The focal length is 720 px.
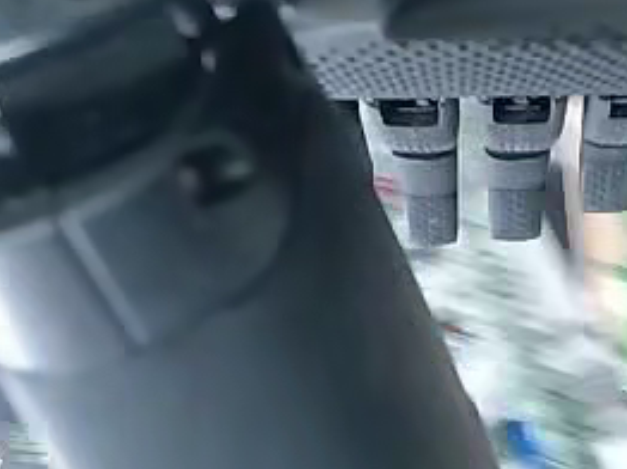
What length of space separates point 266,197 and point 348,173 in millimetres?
10

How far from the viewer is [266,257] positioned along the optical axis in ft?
0.192

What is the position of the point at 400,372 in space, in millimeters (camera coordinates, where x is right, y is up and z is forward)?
(9, -13, 70)

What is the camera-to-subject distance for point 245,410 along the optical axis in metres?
0.061

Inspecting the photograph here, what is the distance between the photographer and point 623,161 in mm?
143

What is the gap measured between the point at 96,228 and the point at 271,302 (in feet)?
0.046

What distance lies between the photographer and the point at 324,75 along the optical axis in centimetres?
9.4

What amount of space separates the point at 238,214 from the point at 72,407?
0.070ft

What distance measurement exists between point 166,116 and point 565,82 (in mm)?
53

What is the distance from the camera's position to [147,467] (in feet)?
0.208

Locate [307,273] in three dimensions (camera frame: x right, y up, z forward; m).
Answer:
(0.000, -0.003, 0.061)

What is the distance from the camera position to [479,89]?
92mm

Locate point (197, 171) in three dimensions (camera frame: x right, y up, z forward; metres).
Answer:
(-0.008, 0.005, 0.055)

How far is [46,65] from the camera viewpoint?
0.184 feet

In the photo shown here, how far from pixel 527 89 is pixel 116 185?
0.057 metres

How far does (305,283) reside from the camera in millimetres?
61

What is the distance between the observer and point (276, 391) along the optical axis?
0.201ft
